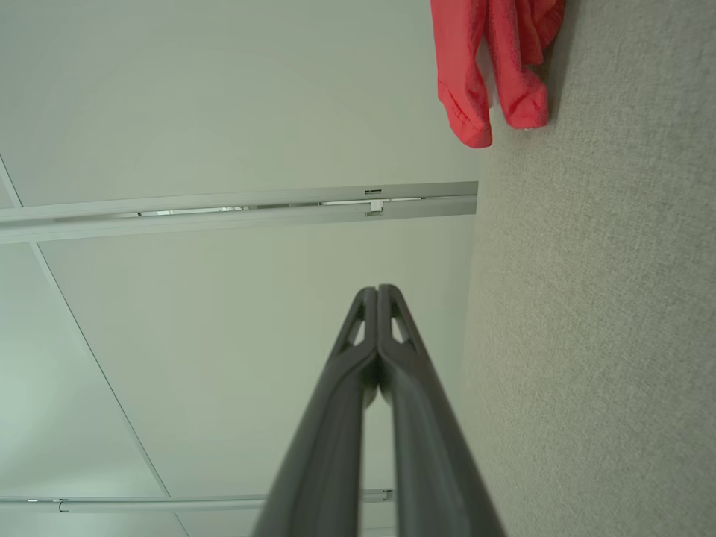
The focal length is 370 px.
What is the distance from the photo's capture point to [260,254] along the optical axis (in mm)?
654

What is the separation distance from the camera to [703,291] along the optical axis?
123 mm

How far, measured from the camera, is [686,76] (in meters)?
0.119

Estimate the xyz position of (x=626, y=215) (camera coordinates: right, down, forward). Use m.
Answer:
(0.115, -0.023, 0.153)

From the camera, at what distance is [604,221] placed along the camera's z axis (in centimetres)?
16.6

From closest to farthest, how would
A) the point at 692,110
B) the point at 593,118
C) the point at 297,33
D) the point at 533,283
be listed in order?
the point at 692,110
the point at 593,118
the point at 533,283
the point at 297,33

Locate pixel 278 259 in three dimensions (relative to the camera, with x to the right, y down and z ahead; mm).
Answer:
(-141, -17, 657)

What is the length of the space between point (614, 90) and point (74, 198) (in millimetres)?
702

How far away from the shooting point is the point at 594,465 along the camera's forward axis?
7.63 inches

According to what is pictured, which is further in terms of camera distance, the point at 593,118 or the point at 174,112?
the point at 174,112

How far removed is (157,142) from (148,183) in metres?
0.066

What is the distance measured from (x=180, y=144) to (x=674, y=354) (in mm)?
607

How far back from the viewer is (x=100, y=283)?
666 mm

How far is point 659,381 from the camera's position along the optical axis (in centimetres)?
14.7

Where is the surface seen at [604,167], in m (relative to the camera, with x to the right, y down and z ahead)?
(0.113, -0.046, 0.163)

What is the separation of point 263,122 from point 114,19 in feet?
0.772

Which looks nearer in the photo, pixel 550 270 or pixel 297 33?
pixel 550 270

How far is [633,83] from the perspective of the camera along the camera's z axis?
5.56 inches

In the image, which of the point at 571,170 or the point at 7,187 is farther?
the point at 7,187

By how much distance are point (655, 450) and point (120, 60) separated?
68.2 cm

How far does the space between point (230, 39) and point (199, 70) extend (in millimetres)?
62

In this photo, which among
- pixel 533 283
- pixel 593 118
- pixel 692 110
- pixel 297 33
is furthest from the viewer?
pixel 297 33

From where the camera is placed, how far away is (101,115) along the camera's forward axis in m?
0.522
